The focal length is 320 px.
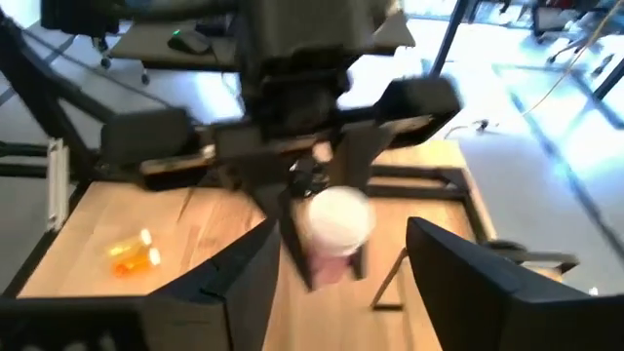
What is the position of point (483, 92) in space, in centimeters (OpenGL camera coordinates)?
(131.7, 66.9, -251.3)

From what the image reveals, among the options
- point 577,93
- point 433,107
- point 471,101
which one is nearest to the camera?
point 433,107

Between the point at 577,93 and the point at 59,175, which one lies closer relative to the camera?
the point at 59,175

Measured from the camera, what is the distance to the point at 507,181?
1.892m

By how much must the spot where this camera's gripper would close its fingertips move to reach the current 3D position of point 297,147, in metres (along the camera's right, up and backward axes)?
(-0.021, 0.033, -0.056)

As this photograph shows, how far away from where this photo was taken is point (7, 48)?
0.397 metres

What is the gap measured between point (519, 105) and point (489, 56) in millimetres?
762

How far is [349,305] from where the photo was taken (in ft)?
1.576

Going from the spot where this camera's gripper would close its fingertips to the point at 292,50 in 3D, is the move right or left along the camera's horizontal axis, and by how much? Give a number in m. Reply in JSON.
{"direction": "left", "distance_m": 0.021}

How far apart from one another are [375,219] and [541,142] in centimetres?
214.9

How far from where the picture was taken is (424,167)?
664 millimetres

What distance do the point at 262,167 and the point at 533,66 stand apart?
349.2 cm

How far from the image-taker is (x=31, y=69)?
420mm

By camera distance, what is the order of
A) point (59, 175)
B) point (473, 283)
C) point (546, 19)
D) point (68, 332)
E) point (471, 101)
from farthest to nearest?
point (546, 19) → point (471, 101) → point (59, 175) → point (473, 283) → point (68, 332)

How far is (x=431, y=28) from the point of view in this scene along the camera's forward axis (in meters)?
3.146

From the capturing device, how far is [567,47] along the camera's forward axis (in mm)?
3003

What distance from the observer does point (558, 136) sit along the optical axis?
221.5 cm

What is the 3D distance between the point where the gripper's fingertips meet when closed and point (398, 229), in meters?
0.496

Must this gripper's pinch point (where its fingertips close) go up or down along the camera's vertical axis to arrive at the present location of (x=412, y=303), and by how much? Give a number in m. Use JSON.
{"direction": "down", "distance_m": 0.179}

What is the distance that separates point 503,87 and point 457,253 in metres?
3.019

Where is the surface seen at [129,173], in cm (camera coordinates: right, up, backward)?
(-8.4, 0.1, -14.0)

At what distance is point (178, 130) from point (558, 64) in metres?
3.743

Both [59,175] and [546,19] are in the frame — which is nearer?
[59,175]

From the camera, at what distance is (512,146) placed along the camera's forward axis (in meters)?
2.106

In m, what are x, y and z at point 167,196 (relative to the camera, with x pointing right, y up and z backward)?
(-0.282, -0.039, -0.587)

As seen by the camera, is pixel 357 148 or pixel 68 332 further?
pixel 357 148

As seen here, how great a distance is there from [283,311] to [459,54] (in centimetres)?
308.3
